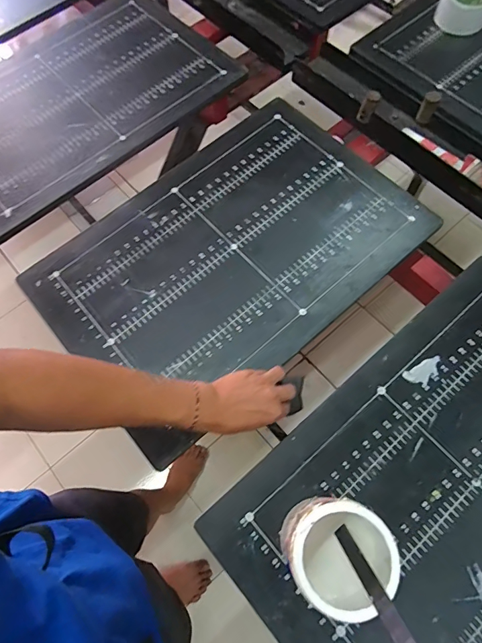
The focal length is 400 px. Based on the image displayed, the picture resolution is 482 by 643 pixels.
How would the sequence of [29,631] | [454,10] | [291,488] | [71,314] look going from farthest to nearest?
1. [454,10]
2. [71,314]
3. [291,488]
4. [29,631]

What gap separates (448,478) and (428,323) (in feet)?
0.717

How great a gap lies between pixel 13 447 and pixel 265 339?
46.40 inches

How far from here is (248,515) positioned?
1.705 ft

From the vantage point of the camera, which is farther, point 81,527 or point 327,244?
point 327,244

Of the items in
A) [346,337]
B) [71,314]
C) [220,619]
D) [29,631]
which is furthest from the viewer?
[346,337]

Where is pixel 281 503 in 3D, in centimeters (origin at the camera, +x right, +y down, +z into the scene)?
(5.3, 23.7, 52.4)

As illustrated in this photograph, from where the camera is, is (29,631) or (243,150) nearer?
(29,631)

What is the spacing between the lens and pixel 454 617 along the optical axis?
1.572 ft

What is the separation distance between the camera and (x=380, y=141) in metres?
0.767

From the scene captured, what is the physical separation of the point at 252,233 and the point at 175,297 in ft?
0.566

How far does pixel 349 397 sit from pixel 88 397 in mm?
362

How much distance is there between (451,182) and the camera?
2.361ft

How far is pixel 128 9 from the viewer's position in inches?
36.37

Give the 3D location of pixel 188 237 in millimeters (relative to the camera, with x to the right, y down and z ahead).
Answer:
(-90, -142, 686)

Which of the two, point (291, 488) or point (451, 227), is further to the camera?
point (451, 227)

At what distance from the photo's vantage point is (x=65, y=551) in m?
0.470

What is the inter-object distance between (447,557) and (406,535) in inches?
2.04

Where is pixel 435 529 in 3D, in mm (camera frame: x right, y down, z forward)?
(245, 262, 514)

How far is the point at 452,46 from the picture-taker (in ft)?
3.010

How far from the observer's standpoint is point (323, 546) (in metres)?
0.458

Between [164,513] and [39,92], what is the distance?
1.193m

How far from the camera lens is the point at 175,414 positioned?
0.435m
